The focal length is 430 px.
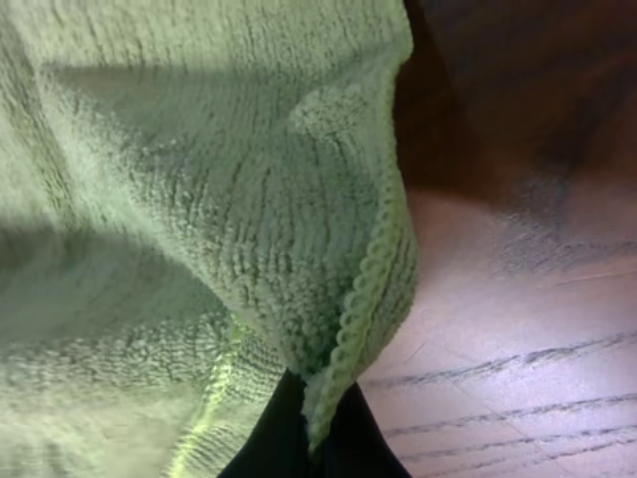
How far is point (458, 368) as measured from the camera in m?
0.147

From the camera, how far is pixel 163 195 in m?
0.146

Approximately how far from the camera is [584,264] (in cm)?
12.1

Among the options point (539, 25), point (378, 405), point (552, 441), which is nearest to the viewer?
point (539, 25)

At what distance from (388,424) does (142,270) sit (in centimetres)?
11.8

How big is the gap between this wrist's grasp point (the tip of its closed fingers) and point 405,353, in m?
0.068

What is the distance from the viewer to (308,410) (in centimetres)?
7.3

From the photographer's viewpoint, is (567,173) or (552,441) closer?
(567,173)

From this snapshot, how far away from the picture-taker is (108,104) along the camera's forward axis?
172 mm

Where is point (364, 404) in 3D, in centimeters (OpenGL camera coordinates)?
(0.8, -3.0, -7.7)

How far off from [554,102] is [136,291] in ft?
0.542

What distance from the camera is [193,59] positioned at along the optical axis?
0.523 feet

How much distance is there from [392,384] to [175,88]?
138mm

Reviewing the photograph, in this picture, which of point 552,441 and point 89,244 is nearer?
point 552,441

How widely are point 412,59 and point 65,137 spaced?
0.506ft

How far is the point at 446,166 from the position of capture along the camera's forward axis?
0.131 metres

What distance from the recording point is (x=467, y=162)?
128 mm

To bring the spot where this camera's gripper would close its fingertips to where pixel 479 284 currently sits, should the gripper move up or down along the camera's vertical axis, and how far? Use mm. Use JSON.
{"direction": "up", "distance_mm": 20}

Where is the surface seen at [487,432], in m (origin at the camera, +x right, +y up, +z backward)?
(0.058, -0.066, -0.148)

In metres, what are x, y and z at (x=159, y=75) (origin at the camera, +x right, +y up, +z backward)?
(-0.062, 0.064, -0.166)

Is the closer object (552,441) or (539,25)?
(539,25)

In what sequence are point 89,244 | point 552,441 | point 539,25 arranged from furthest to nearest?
point 89,244
point 552,441
point 539,25

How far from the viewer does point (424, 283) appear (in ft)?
0.473

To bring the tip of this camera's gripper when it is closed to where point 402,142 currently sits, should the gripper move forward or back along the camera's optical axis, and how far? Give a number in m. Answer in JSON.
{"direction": "forward", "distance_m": 0.040}

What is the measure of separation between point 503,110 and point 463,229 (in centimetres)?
3.6

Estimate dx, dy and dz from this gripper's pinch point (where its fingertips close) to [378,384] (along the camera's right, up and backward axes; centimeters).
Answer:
(2.4, -2.0, -6.8)

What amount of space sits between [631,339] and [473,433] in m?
0.060
